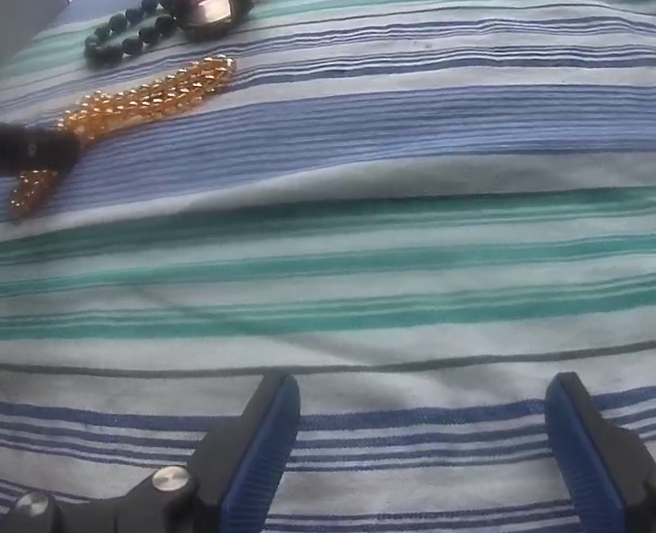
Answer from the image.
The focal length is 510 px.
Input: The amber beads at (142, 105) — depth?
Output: 22.6 centimeters
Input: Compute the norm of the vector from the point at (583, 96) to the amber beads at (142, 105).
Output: 20.2 centimeters
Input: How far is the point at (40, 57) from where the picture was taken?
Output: 30.5 centimeters
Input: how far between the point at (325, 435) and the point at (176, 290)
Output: 7.1 centimeters
